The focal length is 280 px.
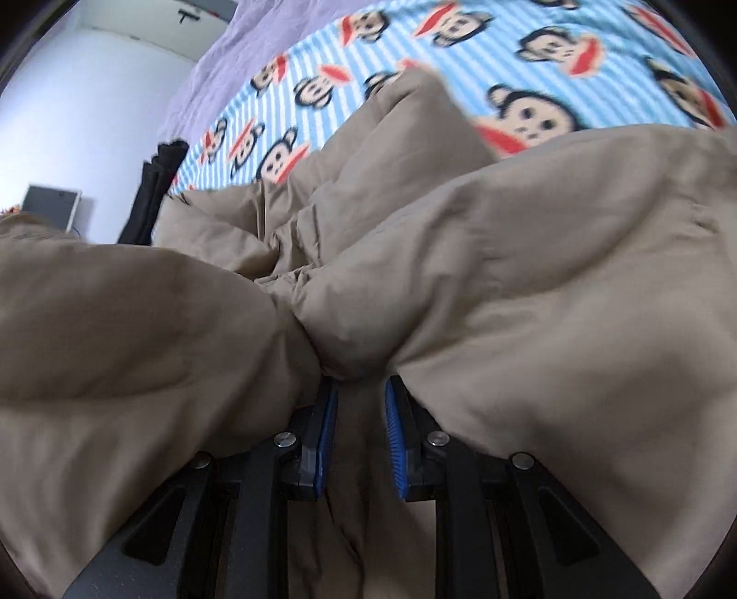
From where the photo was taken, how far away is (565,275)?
7.6 centimetres

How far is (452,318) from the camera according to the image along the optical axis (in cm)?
9.3

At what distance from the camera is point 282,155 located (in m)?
0.240

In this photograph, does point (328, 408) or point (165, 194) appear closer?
point (328, 408)

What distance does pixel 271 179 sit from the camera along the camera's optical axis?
243 mm

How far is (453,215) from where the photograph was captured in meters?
0.087

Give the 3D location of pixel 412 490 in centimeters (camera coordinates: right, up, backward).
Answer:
(1.3, -4.4, -6.1)

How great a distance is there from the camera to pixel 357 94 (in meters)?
0.204

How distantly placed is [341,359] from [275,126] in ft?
0.933

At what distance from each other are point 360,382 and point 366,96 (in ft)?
0.773

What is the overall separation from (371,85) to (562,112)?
0.169 m

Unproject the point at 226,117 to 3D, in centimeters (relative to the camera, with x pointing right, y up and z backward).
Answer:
(-20.7, 30.5, -32.4)

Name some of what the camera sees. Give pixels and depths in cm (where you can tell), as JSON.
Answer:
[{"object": "black garment", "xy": [157, 184], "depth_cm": 43.2}, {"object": "white wall", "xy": [78, 106]}]

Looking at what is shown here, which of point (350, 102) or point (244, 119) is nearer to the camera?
point (350, 102)

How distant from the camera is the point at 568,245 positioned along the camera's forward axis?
0.240ft

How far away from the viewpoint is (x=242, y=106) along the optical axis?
0.309 m

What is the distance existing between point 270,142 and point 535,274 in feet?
0.964

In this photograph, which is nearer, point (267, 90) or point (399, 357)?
point (399, 357)
